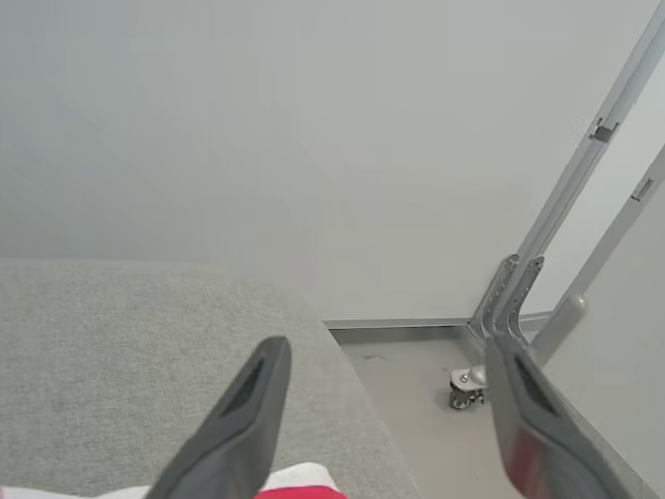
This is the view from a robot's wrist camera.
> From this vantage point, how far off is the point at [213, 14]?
about 19.5in
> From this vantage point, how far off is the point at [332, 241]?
about 28.7in
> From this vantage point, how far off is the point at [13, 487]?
about 7.9in
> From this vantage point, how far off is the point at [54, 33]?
about 18.2in
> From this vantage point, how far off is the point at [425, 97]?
about 24.7in
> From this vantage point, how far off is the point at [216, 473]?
about 2.9in
